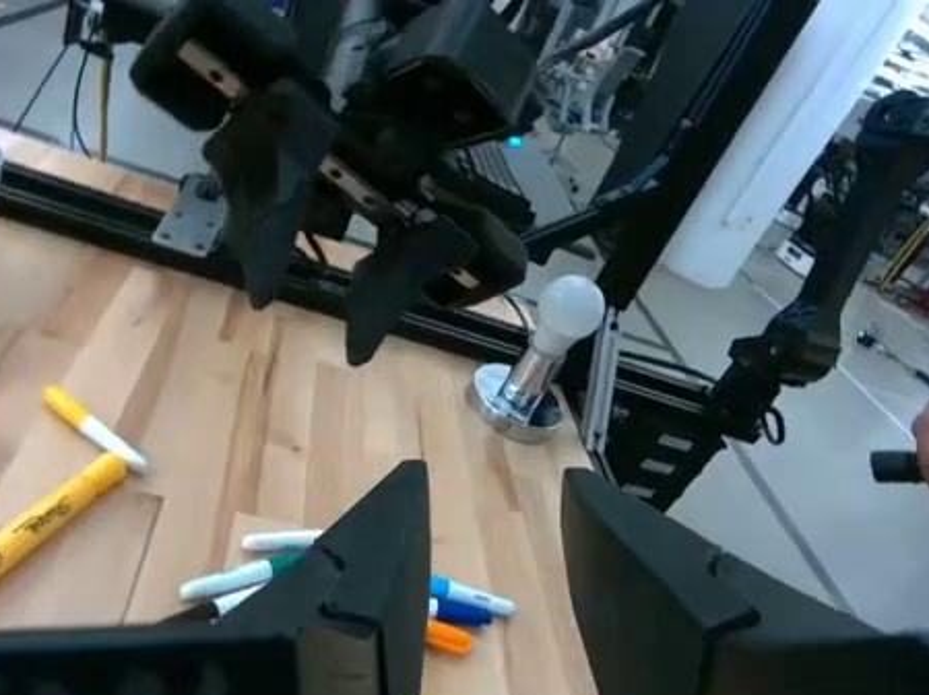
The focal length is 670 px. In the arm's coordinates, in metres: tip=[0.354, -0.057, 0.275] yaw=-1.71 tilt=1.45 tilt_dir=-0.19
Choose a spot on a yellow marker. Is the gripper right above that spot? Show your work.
Yellow marker: pixel (29, 537)
Where the gripper would land: below the image
Gap right in the image ≈ -0.144 m
Gap up in the image ≈ 0.177 m
Image right, in the arm's axes = (cos(yaw), sin(yaw)) = (cos(-1.71), sin(-1.71)) = (-0.139, -0.990)
Image up, in the arm's axes = (-sin(yaw), cos(yaw)) = (0.990, -0.139)
Move = gap right × image right + gap up × image up = -0.144 × (-0.139, -0.990) + 0.177 × (0.990, -0.139) = (0.195, 0.118) m
New position = tip + move = (0.354, -0.057) + (0.195, 0.118) = (0.549, 0.061) m
Length of the move = √(0.195² + 0.118²) = 0.228 m
Lined up (within 0.02 m)? 0.228 ≥ 0.02, so no
